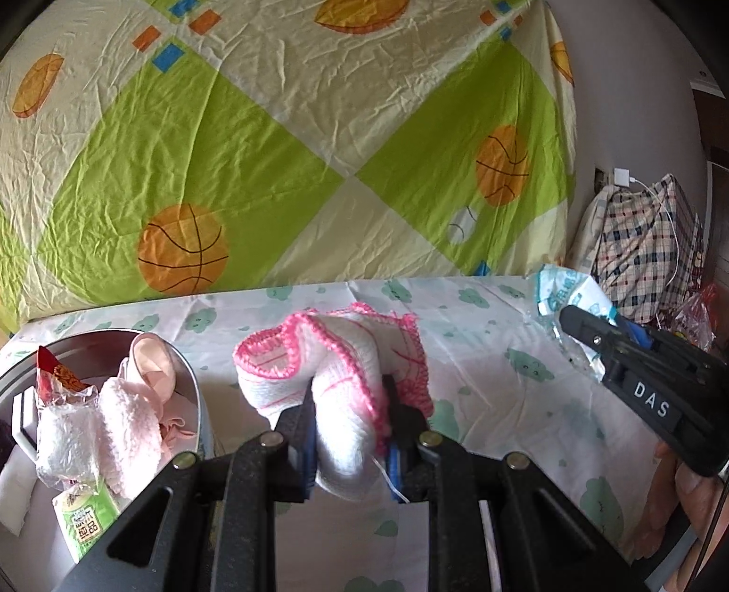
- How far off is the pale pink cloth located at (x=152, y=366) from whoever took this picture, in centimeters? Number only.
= 15.7
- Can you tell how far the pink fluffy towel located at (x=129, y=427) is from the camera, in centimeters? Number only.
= 10.4
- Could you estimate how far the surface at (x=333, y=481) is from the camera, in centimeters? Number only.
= 8.4
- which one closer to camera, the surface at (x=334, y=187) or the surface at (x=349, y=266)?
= surface at (x=334, y=187)
